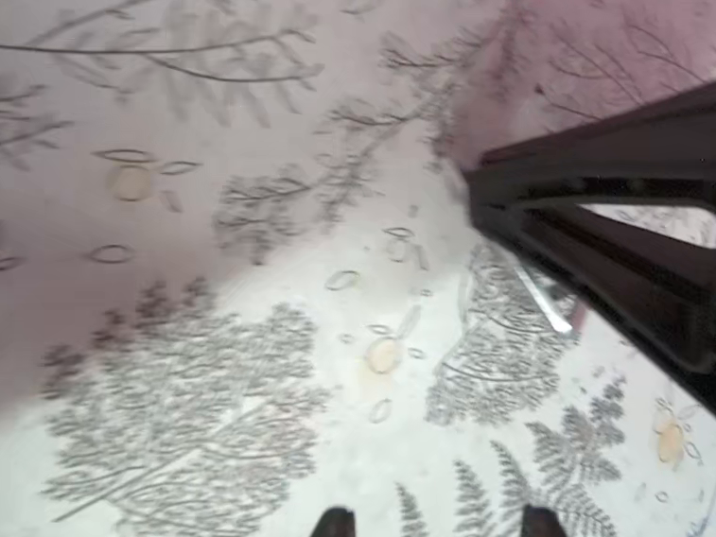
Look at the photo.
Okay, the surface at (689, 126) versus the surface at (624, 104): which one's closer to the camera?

The surface at (689, 126).

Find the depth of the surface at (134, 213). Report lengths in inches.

5.4 inches.

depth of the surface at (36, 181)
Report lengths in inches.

5.1 inches.

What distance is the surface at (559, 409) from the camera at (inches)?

7.7 inches.

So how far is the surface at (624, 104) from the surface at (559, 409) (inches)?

3.6 inches.

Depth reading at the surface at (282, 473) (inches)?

6.5 inches.

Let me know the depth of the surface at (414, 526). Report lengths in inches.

7.2 inches.

